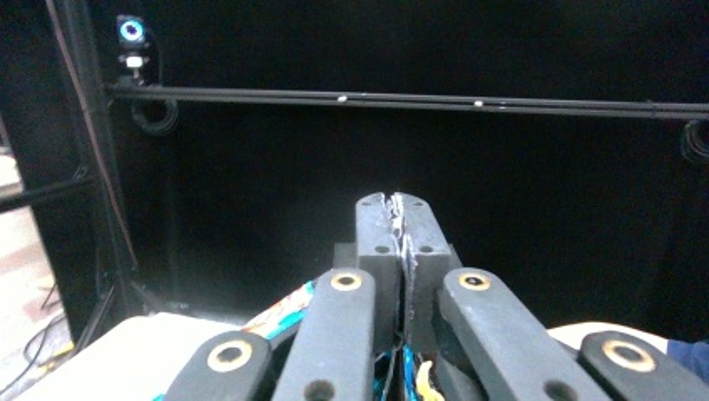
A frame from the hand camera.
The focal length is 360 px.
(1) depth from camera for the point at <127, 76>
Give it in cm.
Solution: Approx. 129.0 centimeters
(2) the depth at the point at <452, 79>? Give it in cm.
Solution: Approx. 109.0 centimeters
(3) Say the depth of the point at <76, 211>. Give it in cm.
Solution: Approx. 124.3 centimeters
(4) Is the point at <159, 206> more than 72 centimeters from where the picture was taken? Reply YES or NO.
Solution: YES
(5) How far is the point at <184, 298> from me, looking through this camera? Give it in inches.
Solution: Approx. 61.7 inches
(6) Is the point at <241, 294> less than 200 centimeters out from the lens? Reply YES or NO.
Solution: YES
